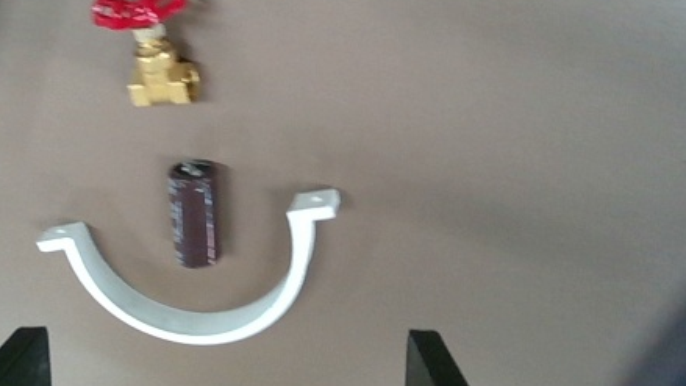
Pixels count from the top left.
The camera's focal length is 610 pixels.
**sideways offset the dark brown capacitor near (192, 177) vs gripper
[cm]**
3.4 cm left

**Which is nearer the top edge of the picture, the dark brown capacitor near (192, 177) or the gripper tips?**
the dark brown capacitor near (192, 177)

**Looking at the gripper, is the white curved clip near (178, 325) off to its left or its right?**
left

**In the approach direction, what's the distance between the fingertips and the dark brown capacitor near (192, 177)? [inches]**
about 7.9 in

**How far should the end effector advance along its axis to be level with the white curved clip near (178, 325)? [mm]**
about 240 mm

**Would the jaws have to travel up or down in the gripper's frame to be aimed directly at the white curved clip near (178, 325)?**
down

